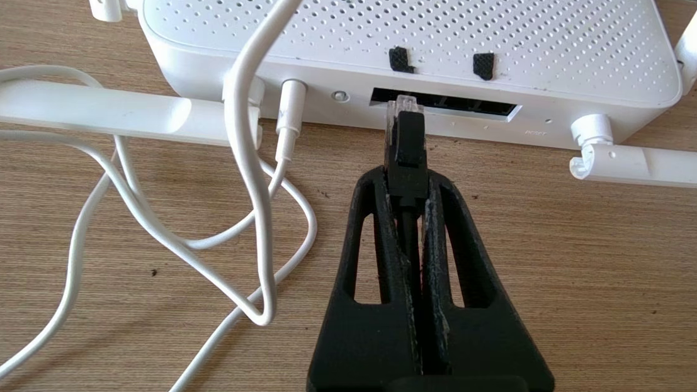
[request] What distance is there between the surface at [373, 55] and the router at [407, 24]? I need it in centimetres.
[reply] 1.8
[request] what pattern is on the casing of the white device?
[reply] rows of small holes
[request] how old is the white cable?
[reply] Can't tell the cable's age from the photo.
[request] distance from camera to the surface at [373, 55]? I need it in centimetres.
[reply] 13.5
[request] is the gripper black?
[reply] yes, it's black
